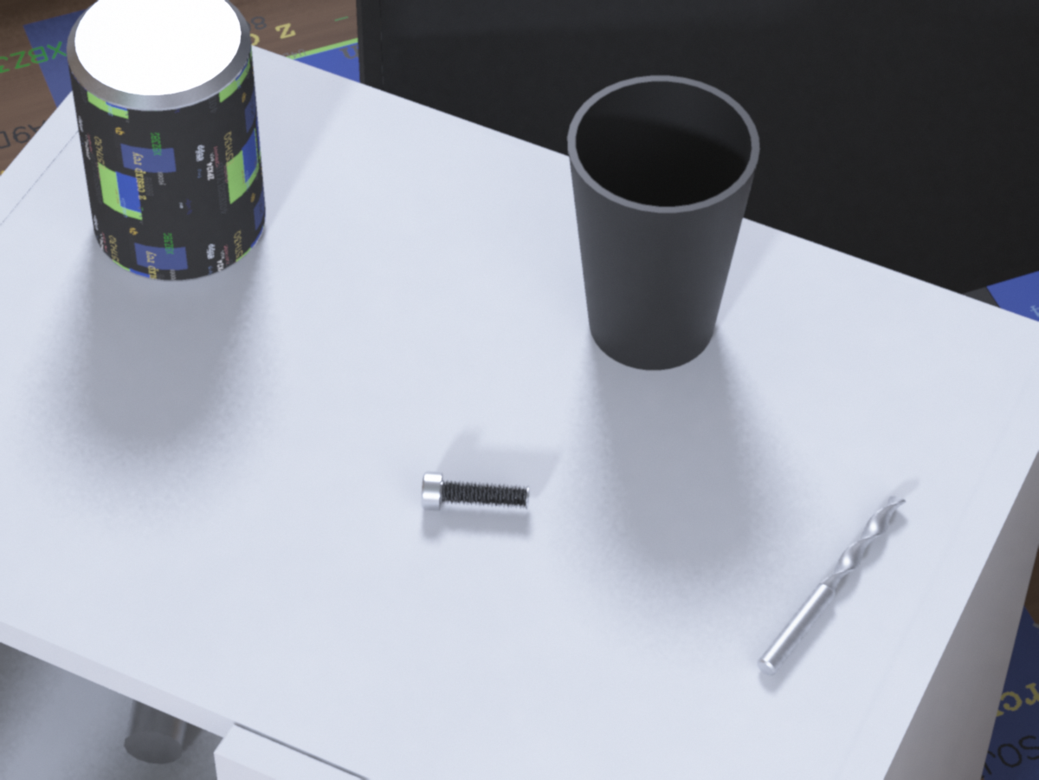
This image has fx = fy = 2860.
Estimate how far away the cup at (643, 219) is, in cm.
121.2
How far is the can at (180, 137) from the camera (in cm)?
116.6
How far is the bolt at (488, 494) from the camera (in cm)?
113.3
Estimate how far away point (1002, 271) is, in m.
1.66
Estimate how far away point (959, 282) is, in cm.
165.5
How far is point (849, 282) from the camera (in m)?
1.22
